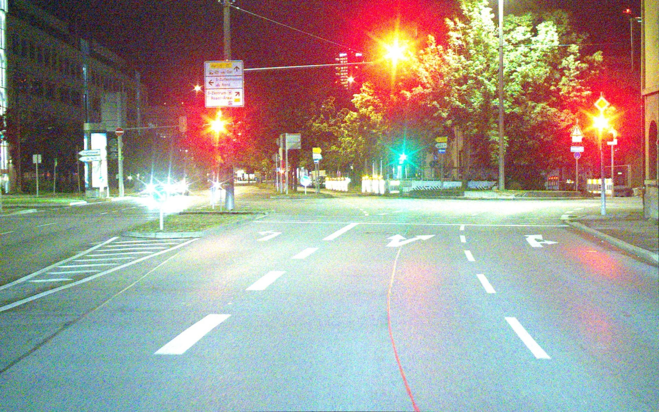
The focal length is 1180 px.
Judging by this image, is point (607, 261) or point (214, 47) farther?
point (214, 47)

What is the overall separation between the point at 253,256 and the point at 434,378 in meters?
13.3

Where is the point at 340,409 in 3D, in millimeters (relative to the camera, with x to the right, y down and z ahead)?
(89, 1372, 7823)

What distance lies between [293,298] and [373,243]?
11.7 m

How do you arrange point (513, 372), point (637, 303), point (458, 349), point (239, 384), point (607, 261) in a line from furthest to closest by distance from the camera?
point (607, 261) > point (637, 303) > point (458, 349) > point (513, 372) > point (239, 384)

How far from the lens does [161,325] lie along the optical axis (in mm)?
12162

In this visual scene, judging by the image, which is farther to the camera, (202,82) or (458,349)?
(202,82)

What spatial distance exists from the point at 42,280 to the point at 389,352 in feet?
26.7

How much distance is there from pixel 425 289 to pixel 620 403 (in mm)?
8179

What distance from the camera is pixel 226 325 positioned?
40.1ft

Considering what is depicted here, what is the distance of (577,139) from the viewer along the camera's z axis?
3055 inches

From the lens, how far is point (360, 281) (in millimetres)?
17410

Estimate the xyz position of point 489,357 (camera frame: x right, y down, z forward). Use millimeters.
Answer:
(1411, 1343, 10212)

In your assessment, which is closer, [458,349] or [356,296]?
[458,349]

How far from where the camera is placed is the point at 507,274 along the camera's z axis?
18981 mm

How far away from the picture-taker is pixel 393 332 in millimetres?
11846

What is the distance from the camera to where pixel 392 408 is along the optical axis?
314 inches

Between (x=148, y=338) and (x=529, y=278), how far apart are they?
8.66 metres

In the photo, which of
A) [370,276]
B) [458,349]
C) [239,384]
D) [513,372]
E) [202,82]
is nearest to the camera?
[239,384]

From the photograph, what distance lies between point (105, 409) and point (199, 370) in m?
1.70

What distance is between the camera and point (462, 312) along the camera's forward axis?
1363 cm

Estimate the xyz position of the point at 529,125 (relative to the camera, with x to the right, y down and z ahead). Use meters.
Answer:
(12.88, -4.87, 74.97)

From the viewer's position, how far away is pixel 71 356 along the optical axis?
9966 millimetres
